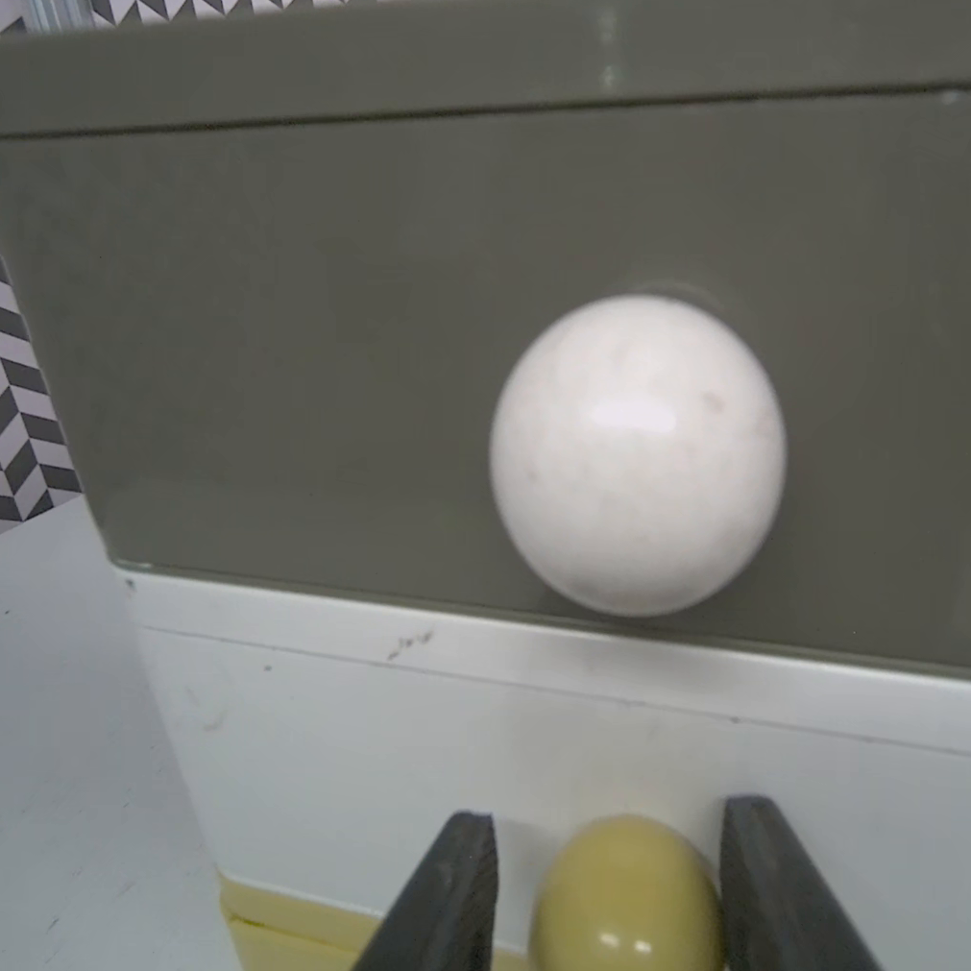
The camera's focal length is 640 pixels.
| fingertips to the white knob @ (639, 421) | 0.065 m |
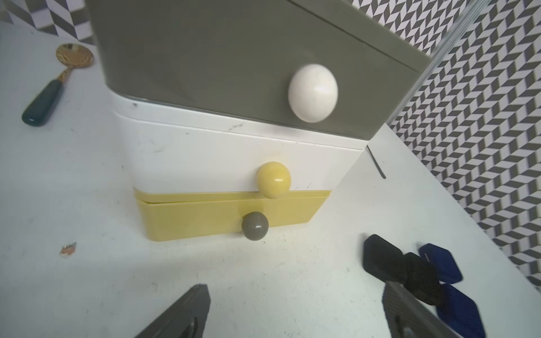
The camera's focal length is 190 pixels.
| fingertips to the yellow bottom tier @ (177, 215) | 0.127 m |
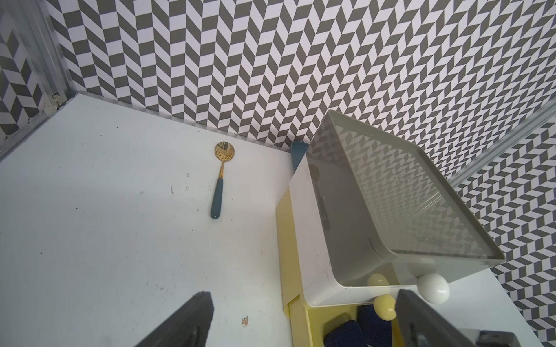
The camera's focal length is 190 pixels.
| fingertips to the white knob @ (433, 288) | 0.182 m |
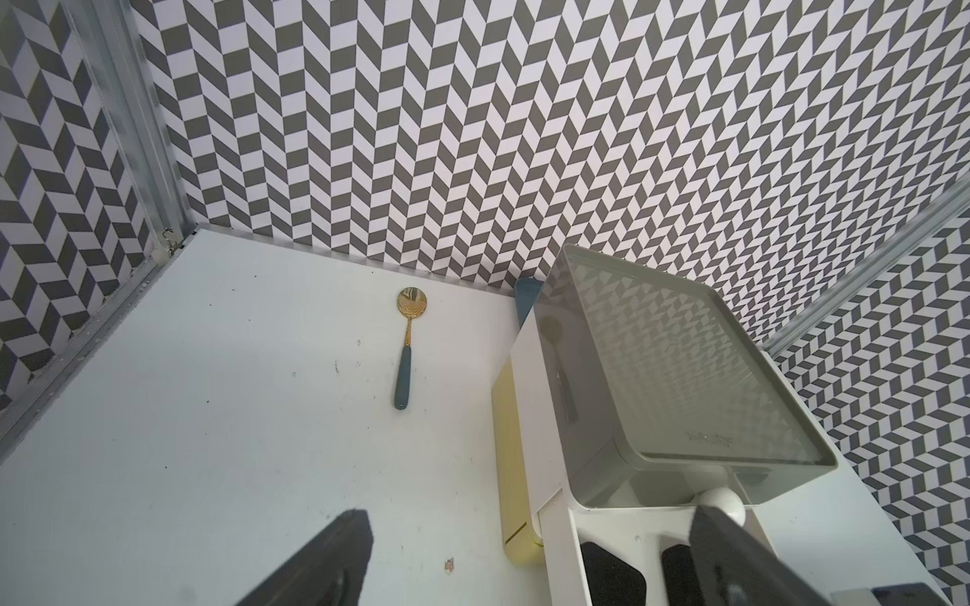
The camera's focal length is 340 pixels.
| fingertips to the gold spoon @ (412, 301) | 0.432 m |
